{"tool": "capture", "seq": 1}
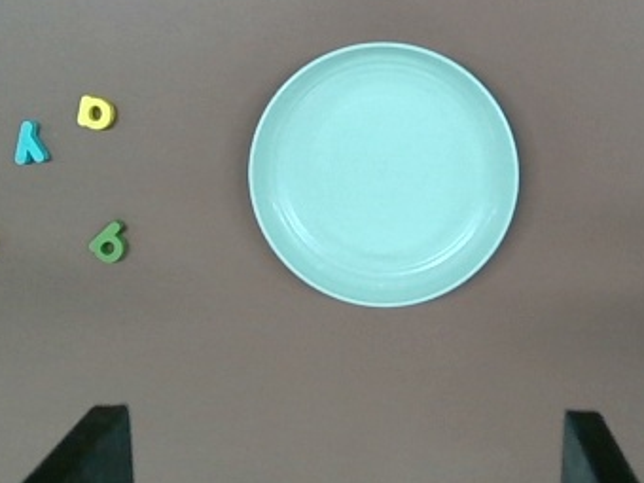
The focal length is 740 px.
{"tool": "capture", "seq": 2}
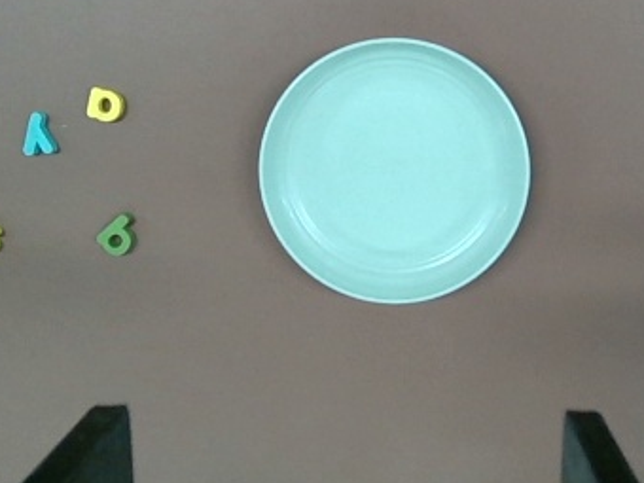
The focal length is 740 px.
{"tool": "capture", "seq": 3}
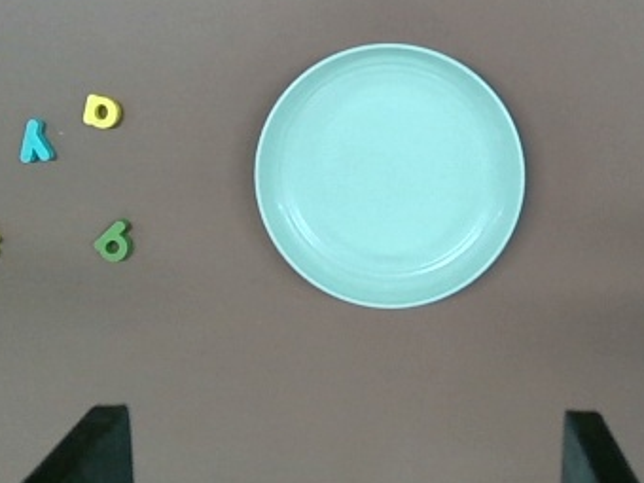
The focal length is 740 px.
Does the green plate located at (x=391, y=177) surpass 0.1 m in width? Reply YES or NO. YES.
